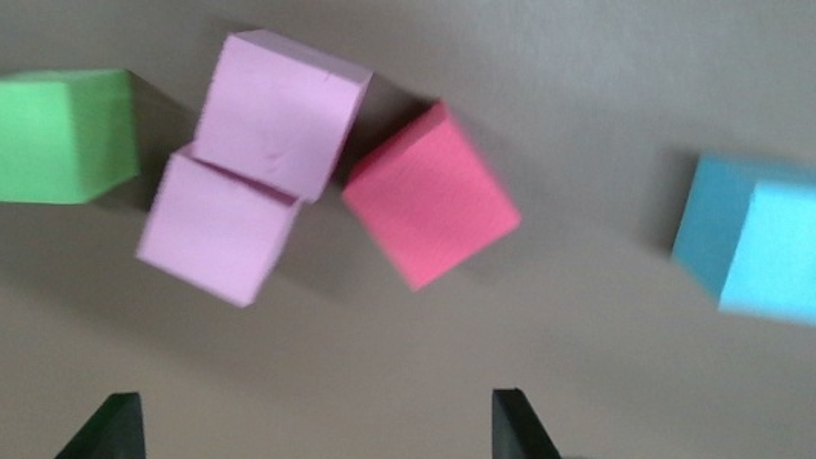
how much to move the arm left or right and up or down so it lines up with the red block near (428, 195)
Reply in plain English.
Answer: Roughly 45 millimeters to the right and 41 millimeters up.
how far is the red block near (428, 195) in front of gripper along the direction its pointing
Reply in plain English.
Answer: It's 116 millimeters.
